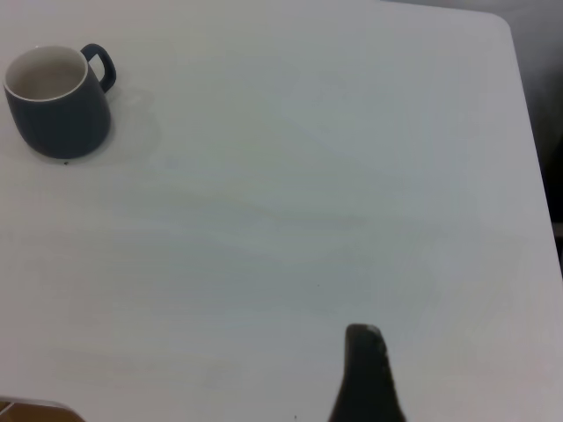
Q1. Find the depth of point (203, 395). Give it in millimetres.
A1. 463

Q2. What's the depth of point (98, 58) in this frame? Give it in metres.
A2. 0.662

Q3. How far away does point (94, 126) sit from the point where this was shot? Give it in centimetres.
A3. 56.6

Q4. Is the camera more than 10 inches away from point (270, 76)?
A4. yes

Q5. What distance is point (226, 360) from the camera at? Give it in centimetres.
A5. 47.9

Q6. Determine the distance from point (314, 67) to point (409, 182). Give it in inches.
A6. 7.8

